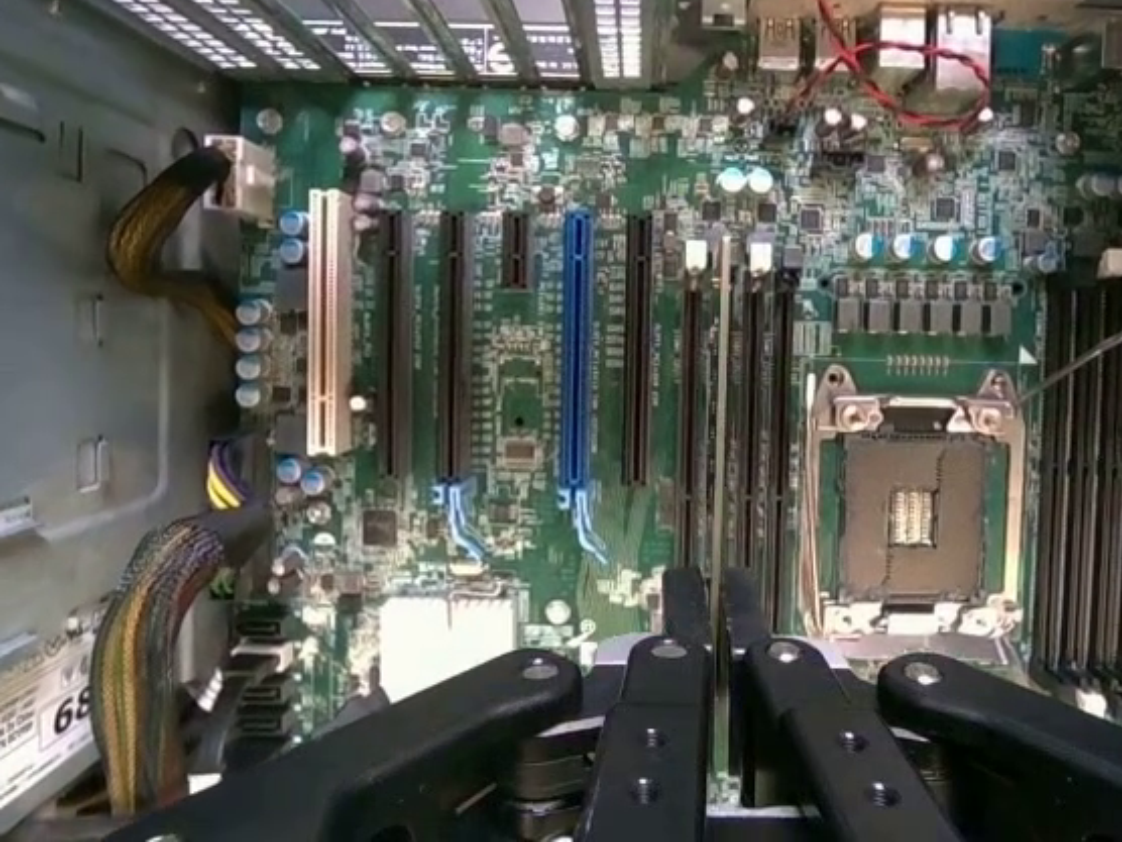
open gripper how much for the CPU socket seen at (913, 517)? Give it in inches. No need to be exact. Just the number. 3
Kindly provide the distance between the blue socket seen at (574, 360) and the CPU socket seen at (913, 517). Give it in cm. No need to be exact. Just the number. 13
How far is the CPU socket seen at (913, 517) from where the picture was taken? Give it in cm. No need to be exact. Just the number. 27
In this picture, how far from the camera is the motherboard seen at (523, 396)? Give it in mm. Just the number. 267
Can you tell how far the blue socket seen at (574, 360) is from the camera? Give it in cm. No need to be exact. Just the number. 26
